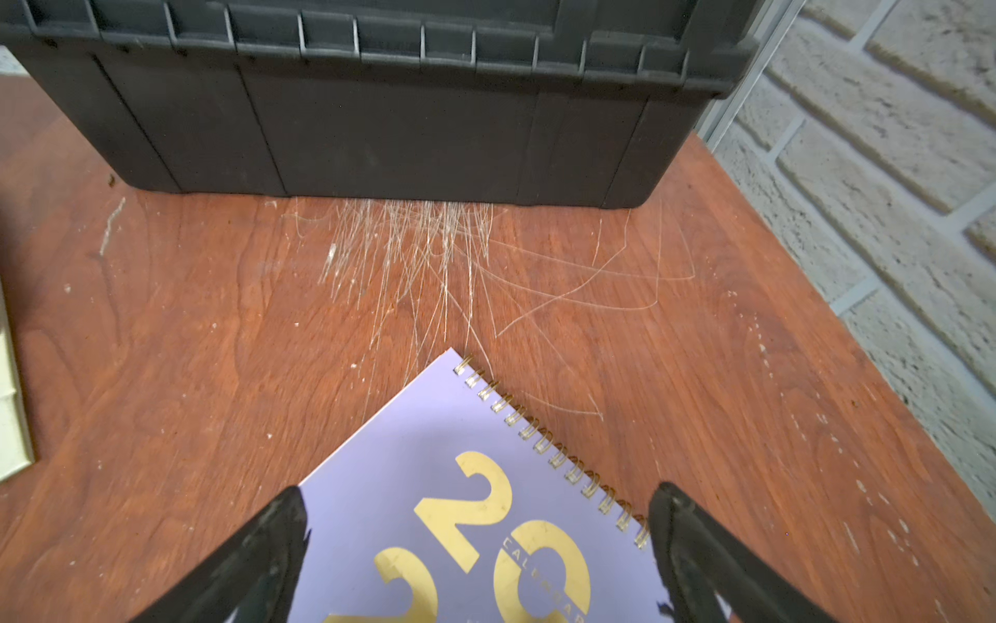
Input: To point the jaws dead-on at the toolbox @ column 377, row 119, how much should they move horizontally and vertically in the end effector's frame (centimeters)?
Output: 6.4 cm left and 8.8 cm up.
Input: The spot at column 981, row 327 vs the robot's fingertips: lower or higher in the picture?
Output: Higher.
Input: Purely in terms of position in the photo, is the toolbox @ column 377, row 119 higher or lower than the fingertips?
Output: Higher.
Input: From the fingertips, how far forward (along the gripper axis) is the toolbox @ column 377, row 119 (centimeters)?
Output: 16.6 cm.
